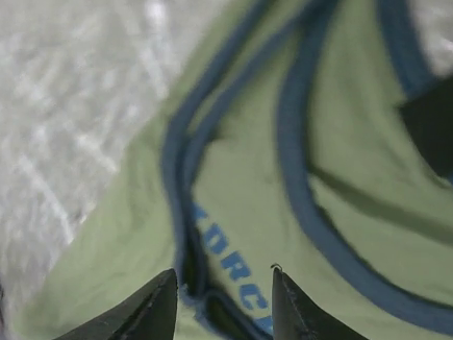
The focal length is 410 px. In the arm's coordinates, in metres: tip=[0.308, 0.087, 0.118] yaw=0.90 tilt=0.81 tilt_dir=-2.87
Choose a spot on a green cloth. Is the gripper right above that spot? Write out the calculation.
Green cloth: pixel (401, 215)
Going straight down, the gripper lands at: (356, 201)
Offset right in the picture ≈ 0.025 m
Offset up in the picture ≈ -0.002 m
Picture right, in the arm's axes = (cos(yaw), sin(yaw)) = (cos(0.90), sin(0.90)) = (0.622, 0.783)
Picture up, in the arm's axes = (-sin(yaw), cos(yaw)) = (-0.783, 0.622)
Move = offset right * picture right + offset up * picture up = 0.025 * (0.622, 0.783) + (-0.002) * (-0.783, 0.622) = (0.017, 0.018) m
Target = tip + move = (0.308, 0.087) + (0.017, 0.018) = (0.325, 0.105) m
Distance to move = sqrt(0.017^2 + 0.018^2) = 0.025 m
Lined up (within 0.02 m)? 0.025 >= 0.02, so no
